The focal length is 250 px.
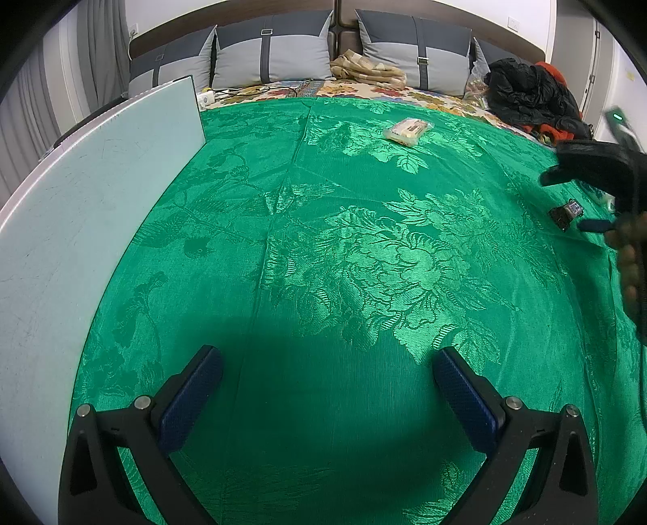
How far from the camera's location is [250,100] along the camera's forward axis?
639 millimetres

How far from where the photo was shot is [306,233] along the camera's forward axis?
16.1 centimetres

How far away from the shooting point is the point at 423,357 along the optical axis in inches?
4.40

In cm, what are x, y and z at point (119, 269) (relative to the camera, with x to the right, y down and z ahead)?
(-16.0, -0.7, 14.4)

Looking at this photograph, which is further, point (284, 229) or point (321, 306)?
point (284, 229)

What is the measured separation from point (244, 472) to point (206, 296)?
0.317 feet

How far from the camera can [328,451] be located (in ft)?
0.285

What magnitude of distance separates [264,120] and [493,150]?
1.117ft

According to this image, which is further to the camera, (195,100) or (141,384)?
(195,100)

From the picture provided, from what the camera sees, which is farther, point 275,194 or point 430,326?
point 275,194

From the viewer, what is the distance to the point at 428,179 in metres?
0.205

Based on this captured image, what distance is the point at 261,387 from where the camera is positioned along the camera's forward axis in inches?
4.09

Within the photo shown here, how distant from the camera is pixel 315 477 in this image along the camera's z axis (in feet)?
0.262

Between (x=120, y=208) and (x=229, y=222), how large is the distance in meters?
0.103

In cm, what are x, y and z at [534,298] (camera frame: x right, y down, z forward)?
(14.5, 1.4, 12.9)

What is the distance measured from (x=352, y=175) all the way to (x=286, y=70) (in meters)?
1.015

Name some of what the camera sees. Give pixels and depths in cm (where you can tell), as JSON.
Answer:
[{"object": "pale board", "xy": [80, 211]}, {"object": "patterned bedspread", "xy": [424, 95], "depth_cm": 76.1}, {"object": "green cloth", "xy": [343, 251], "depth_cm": 15.2}, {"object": "pale wrapped snack", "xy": [408, 130], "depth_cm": 24.2}]

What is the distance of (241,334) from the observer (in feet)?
0.390
